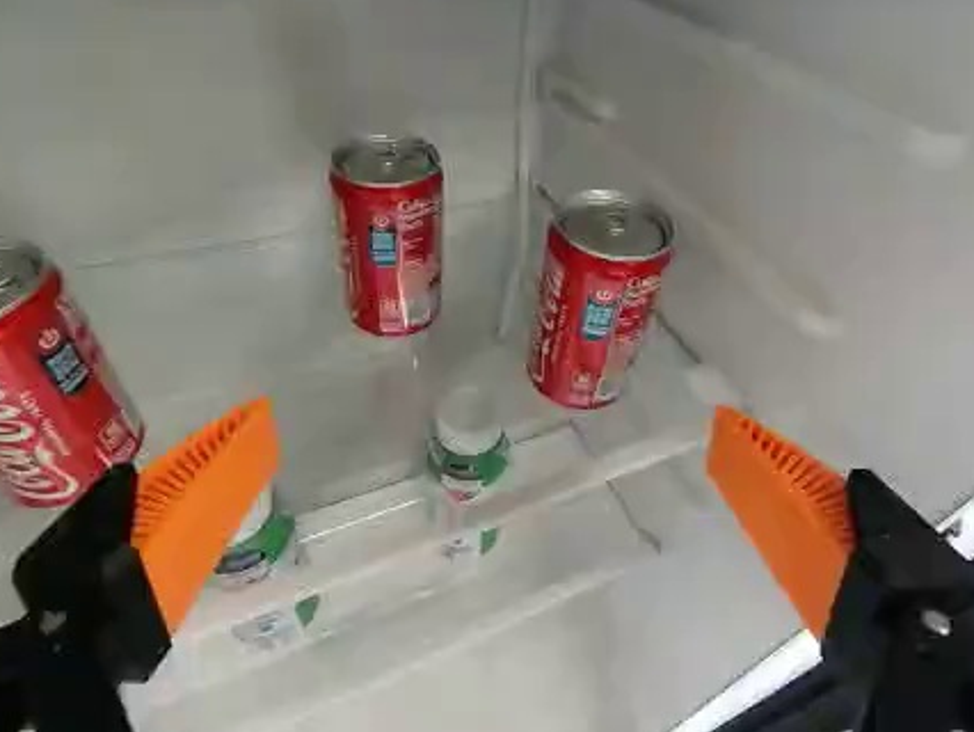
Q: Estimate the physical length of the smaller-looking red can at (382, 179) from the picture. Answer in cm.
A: 10.9
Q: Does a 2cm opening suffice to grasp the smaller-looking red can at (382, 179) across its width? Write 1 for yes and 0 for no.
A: 0
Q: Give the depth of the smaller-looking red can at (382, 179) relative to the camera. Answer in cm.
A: 26.1
